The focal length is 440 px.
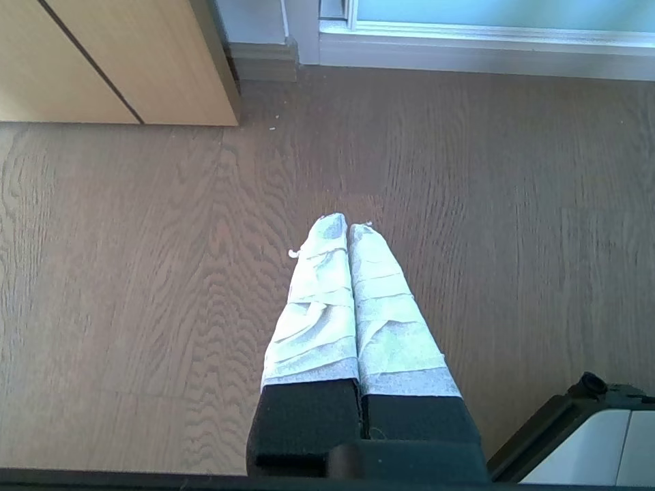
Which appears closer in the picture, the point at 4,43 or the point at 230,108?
the point at 4,43

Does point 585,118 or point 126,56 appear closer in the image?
point 126,56

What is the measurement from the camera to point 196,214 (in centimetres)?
67.4

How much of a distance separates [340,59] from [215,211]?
0.32m

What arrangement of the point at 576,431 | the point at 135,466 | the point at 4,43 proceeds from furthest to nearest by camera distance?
the point at 135,466 → the point at 4,43 → the point at 576,431

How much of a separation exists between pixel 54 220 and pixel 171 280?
0.692ft

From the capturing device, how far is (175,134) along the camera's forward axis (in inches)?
27.70

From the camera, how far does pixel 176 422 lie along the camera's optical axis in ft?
1.98

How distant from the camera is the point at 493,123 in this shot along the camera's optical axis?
723mm

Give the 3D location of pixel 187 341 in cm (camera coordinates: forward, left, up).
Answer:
(63.0, 20.2, -13.8)

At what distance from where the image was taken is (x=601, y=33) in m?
0.67

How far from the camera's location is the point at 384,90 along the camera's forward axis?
732 mm

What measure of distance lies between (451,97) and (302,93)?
0.783ft

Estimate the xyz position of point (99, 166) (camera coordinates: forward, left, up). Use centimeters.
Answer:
(68.7, 36.1, 12.5)

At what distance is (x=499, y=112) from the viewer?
2.389 ft

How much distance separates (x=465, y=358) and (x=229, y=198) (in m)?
0.42

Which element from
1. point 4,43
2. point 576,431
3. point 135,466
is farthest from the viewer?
point 135,466

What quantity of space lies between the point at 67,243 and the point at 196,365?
0.28 meters

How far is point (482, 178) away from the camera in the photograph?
0.70m

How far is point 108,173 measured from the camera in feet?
2.25

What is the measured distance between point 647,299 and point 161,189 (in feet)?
2.41

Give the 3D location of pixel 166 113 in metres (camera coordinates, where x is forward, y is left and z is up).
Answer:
(0.657, 0.241, 0.197)

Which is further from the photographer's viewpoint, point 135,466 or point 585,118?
point 585,118
